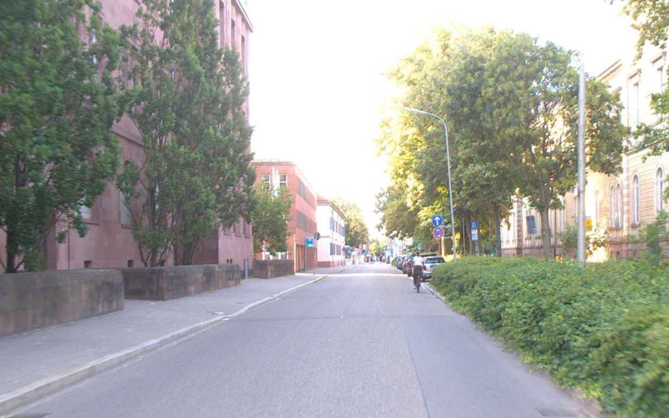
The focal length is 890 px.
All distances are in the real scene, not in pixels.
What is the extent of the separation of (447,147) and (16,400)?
4701 centimetres

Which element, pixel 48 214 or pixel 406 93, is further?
pixel 406 93

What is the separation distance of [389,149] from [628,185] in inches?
713

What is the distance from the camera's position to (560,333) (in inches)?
444

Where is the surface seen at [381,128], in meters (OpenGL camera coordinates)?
(3.65, 5.93, -68.89)

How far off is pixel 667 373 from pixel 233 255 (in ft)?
133

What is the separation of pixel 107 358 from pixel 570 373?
7188 mm

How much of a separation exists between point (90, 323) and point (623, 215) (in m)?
51.7

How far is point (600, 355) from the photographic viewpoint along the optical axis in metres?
9.28

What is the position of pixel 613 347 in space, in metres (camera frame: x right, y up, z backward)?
(2.85, -1.35, -8.87)

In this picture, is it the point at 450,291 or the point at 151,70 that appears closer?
the point at 450,291

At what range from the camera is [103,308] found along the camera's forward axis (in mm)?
22021

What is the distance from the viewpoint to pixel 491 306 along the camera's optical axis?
16908mm

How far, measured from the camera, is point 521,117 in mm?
27640

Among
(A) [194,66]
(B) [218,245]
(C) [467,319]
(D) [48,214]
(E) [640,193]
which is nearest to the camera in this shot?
(D) [48,214]

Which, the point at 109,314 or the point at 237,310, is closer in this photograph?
the point at 109,314

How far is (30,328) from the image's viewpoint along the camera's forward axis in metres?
17.5

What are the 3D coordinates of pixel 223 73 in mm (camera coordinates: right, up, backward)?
(-4590, 5367, -37754)

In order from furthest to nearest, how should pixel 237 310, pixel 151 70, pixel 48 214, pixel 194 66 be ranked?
pixel 151 70, pixel 194 66, pixel 237 310, pixel 48 214

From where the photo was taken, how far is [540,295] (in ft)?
44.6

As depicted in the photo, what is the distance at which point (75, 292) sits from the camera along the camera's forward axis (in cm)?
2014

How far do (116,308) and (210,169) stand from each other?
13996 mm

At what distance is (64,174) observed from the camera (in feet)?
64.8
